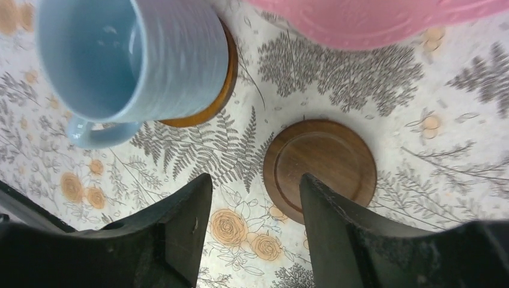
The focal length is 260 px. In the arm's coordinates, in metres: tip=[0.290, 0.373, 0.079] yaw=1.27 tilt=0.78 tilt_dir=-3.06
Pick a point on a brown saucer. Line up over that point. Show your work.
Brown saucer: pixel (317, 147)
Going straight down, the gripper lands at: (286, 155)
Offset right in the picture ≈ 0.025 m
Offset up in the picture ≈ 0.008 m
Picture right, in the arm's axes = (cos(yaw), sin(yaw)) = (cos(1.27), sin(1.27)) = (0.296, 0.955)
Picture up, in the arm's axes = (-sin(yaw), cos(yaw)) = (-0.955, 0.296)
Move = offset right × picture right + offset up × picture up = 0.025 × (0.296, 0.955) + 0.008 × (-0.955, 0.296) = (0.000, 0.026) m
Goal = tip + move = (0.290, 0.373) + (0.000, 0.026) = (0.290, 0.399) m
Length of the move = √(0.000² + 0.026²) = 0.026 m
Lined up before moving (within 0.02 m)? 0.026 ≥ 0.02, so no
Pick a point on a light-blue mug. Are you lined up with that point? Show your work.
Light-blue mug: pixel (133, 53)
Going straight down, the gripper lands at: (286, 155)
Offset right in the picture ≈ -0.122 m
Offset up in the picture ≈ 0.084 m
Picture right, in the arm's axes = (cos(yaw), sin(yaw)) = (cos(1.27), sin(1.27)) = (0.296, 0.955)
Picture up, in the arm's axes = (-sin(yaw), cos(yaw)) = (-0.955, 0.296)
Move = offset right × picture right + offset up × picture up = -0.122 × (0.296, 0.955) + 0.084 × (-0.955, 0.296) = (-0.116, -0.092) m
Goal = tip + move = (0.290, 0.373) + (-0.116, -0.092) = (0.174, 0.281) m
Length of the move = √((-0.116)² + (-0.092)²) = 0.148 m
Lined up (within 0.02 m)? 0.148 ≥ 0.02, so no
